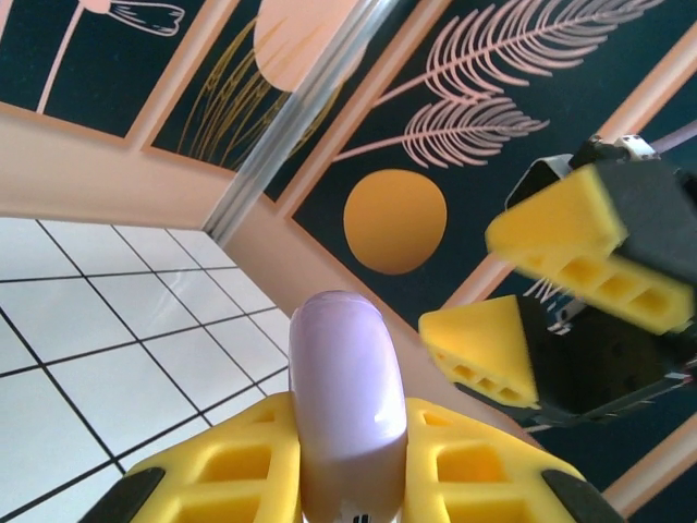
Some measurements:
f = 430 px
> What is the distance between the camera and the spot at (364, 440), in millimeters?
approximately 68 mm
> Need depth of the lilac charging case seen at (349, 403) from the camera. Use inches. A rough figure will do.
approximately 3 in
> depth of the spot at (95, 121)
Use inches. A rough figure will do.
approximately 20 in
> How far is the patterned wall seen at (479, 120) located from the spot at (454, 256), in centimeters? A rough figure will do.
approximately 22 cm
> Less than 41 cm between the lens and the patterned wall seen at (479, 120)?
no
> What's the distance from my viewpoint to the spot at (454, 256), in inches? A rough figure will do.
approximately 27 in
